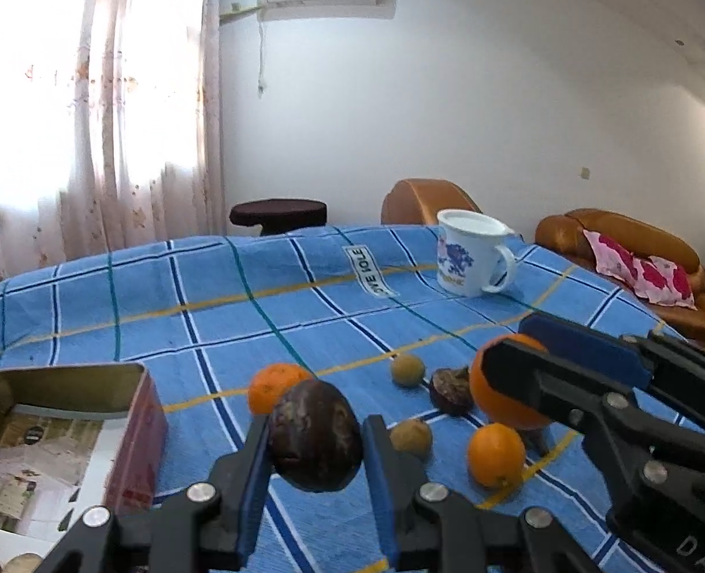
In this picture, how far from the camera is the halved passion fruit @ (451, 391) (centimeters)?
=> ~23.7 centimetres
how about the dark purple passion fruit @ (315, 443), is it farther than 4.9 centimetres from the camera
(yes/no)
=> yes
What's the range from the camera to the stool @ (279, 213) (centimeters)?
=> ~200.0 centimetres
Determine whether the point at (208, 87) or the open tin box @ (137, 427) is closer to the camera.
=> the open tin box @ (137, 427)
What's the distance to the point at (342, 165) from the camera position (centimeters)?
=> ~244.4 centimetres
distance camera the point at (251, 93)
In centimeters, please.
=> ~223.9 centimetres
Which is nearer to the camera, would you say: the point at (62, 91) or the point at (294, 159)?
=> the point at (62, 91)
